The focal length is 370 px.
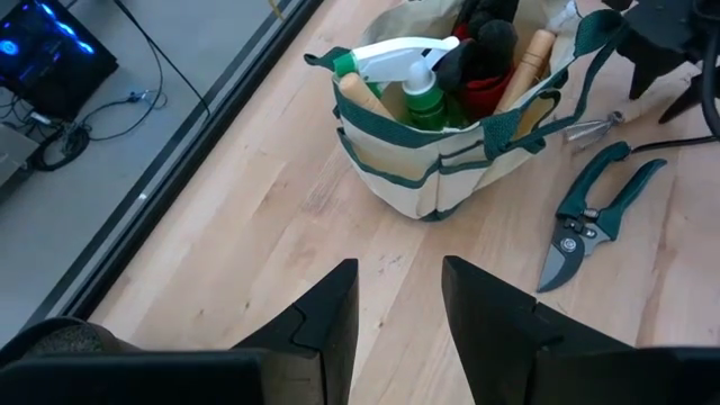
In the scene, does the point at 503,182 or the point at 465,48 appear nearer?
the point at 465,48

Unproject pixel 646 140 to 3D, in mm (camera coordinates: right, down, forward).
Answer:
(279, -65, 354)

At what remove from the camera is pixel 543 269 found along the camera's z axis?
318mm

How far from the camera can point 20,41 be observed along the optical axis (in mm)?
1731

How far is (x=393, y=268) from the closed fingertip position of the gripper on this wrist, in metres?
0.25

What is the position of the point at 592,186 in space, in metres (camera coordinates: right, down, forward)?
(0.219, -0.019, 0.345)

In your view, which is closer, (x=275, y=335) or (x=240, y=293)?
(x=275, y=335)

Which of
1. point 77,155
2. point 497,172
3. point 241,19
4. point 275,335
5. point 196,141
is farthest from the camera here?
point 241,19

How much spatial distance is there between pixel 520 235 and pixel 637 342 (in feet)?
0.39

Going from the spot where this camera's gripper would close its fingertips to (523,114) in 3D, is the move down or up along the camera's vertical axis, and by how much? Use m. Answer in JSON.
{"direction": "up", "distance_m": 0.084}

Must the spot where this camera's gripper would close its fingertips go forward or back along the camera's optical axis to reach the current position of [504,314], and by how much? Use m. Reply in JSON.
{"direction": "back", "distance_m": 0.041}

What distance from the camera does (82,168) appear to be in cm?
176.2

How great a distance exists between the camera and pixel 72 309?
389 millimetres

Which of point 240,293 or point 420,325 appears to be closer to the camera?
point 420,325

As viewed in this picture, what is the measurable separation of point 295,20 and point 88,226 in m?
1.56

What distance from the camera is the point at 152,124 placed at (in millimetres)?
1802

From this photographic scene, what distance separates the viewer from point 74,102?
6.497 ft

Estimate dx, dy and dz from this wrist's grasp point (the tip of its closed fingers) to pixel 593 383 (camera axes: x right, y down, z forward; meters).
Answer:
(0.019, 0.003, -0.064)

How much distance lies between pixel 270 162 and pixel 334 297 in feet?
1.28

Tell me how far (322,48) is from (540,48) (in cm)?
33.1

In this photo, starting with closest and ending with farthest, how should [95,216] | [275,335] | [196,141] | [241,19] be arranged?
[275,335]
[196,141]
[95,216]
[241,19]

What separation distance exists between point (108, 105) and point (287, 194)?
6.807ft

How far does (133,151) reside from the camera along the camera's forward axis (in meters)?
1.74

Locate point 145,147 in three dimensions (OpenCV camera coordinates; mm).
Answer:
(-1039, -279, 1729)

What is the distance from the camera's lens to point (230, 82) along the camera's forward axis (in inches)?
71.40

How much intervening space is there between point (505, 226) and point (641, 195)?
0.12 m

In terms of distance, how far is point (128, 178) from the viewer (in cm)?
166.1
